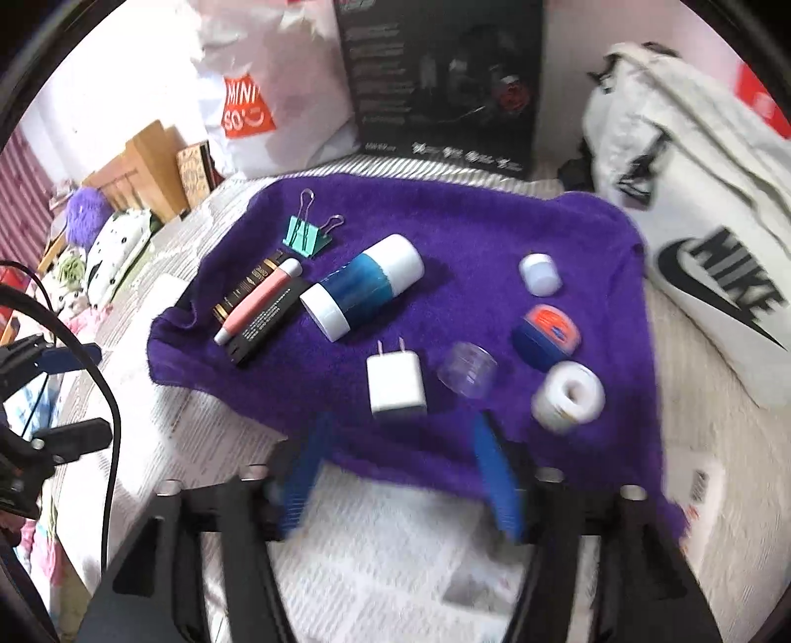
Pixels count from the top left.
### Which direction, left or right, would the white charger need to go to end up on the other side of the white roll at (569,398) as seen by the camera?
A) right B) left
A) right

### Quick one: tapping the white charger to move it farther from the white roll. right or left side, as seen in the image?
A) right B) left
A) right

